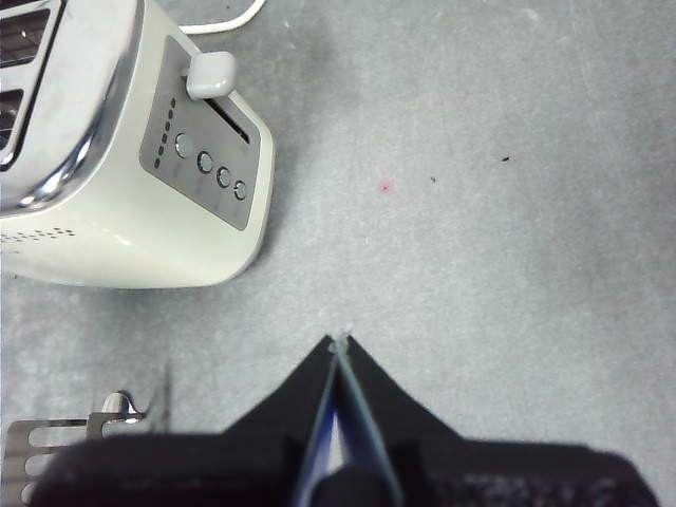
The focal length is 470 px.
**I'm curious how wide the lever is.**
28 millimetres

